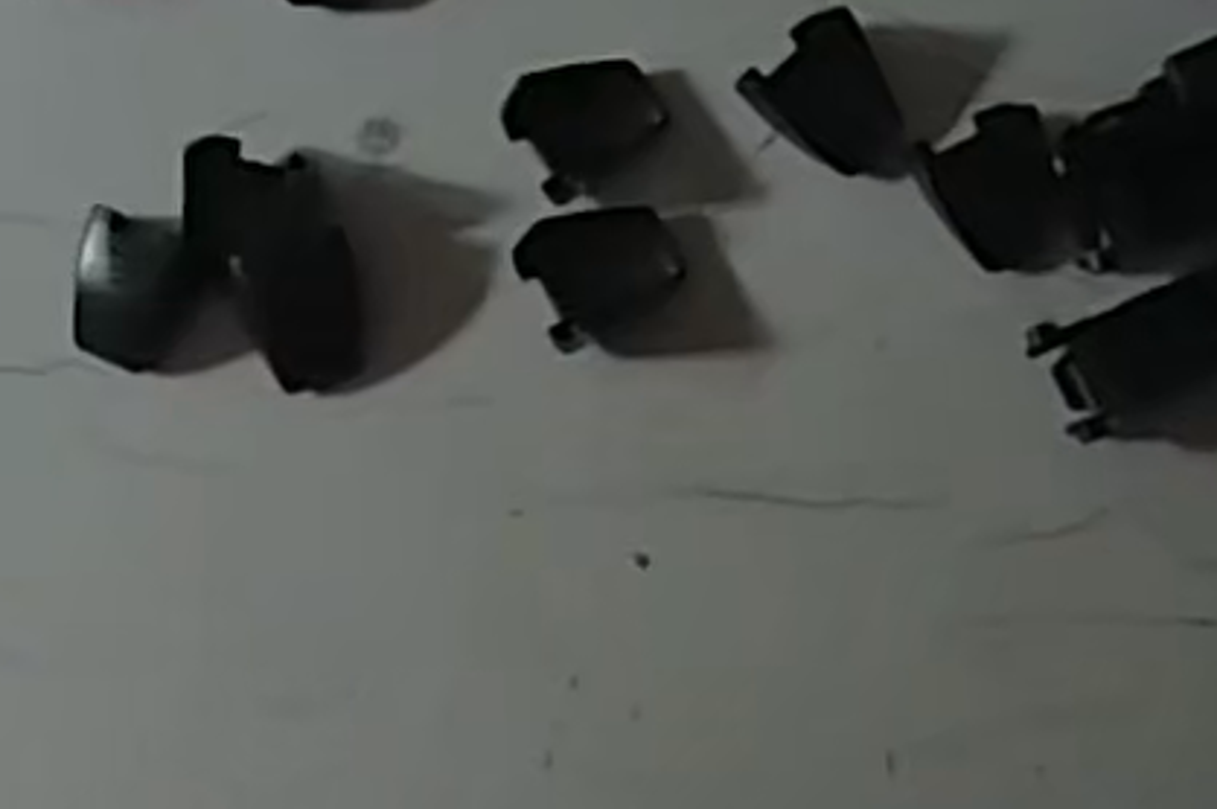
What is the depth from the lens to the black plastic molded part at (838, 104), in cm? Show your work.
Edges: (789, 32), (913, 161)
Actual span across the view ≈ 2.8 cm
Span in the image = √((913 - 789)² + (161 - 32)²) = 179 px
Focal length ≈ 1880 px
Depth = focal length × actual span / span in the image = 1880 × 2.8 / 179 = 29.4 cm
